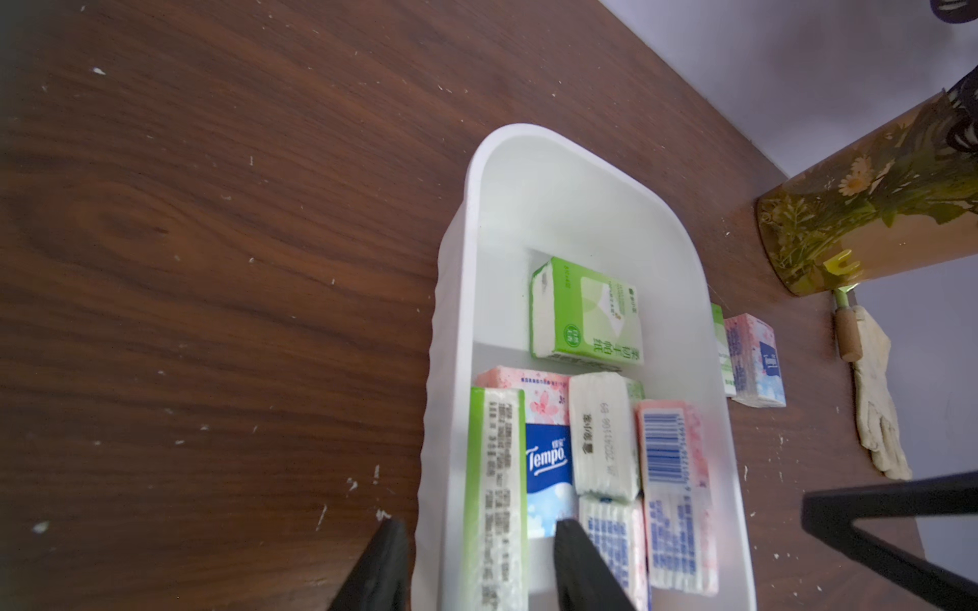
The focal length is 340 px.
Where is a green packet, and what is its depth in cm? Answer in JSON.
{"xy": [586, 327], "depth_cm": 19.5}
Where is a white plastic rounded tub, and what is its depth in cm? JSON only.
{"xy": [551, 202], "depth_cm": 20.2}
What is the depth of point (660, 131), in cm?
36.9
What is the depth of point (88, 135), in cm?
13.1
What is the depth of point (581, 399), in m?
0.169
